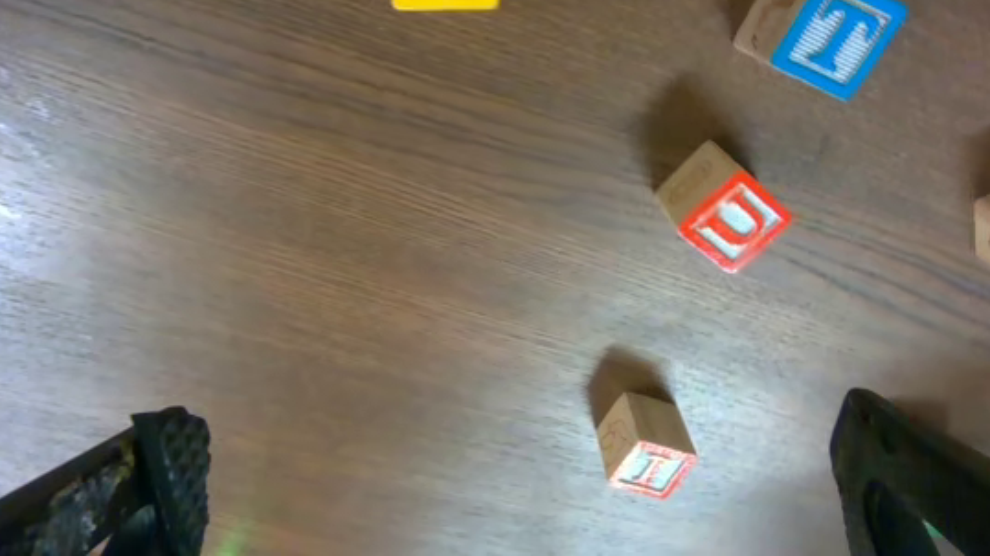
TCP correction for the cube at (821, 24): Right 3.7 inches, up 1.9 inches.
